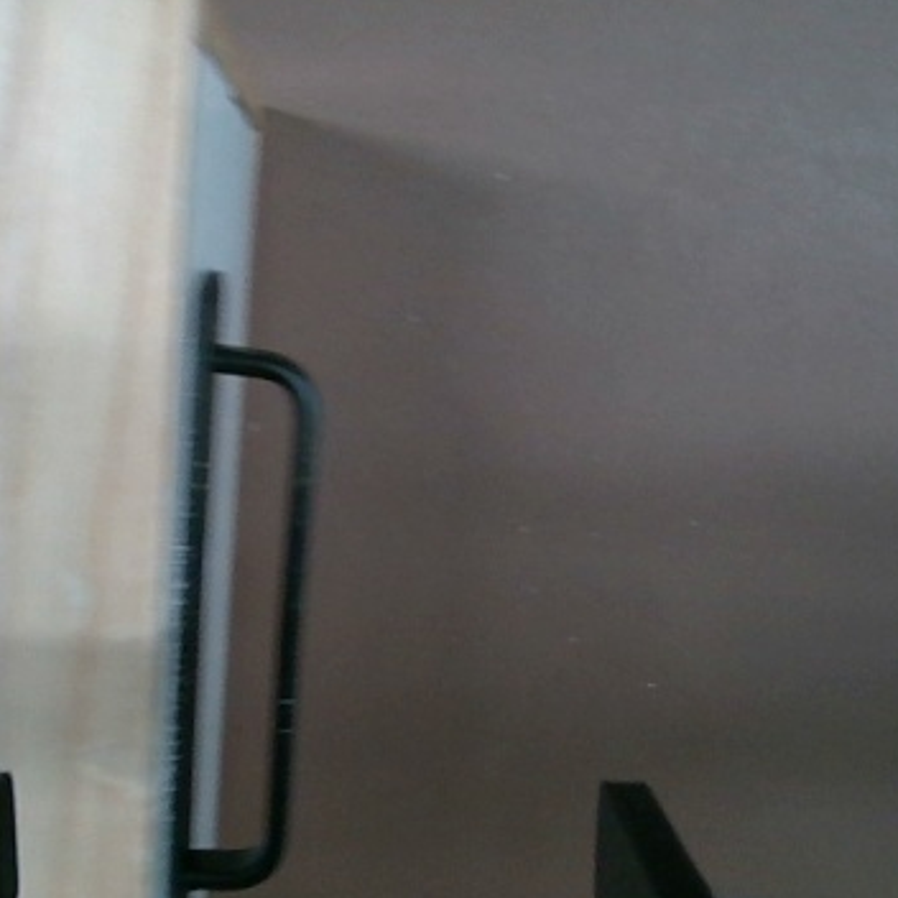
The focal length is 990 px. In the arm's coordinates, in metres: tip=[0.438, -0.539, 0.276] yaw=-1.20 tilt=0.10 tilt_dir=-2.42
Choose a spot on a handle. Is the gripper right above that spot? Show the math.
Handle: at (218, 868)
Spot straight below the gripper: (325, 487)
Error right in the picture: about -0.034 m
Error up in the picture: about -0.089 m
Picture right, in the arm's axes = (cos(yaw), sin(yaw)) = (cos(-1.20), sin(-1.20)) = (0.362, -0.932)
Picture up, in the arm's axes = (-sin(yaw), cos(yaw)) = (0.932, 0.362)
Move = error right * picture right + error up * picture up = -0.034 * (0.362, -0.932) + (-0.089) * (0.932, 0.362) = (-0.095, -0.001) m
New position = tip + move = (0.438, -0.539) + (-0.095, -0.001) = (0.343, -0.540) m
Length of the move = sqrt((-0.095)^2 + (-0.001)^2) = 0.095 m
Lined up (within 0.02 m)? 0.095 >= 0.02, so no
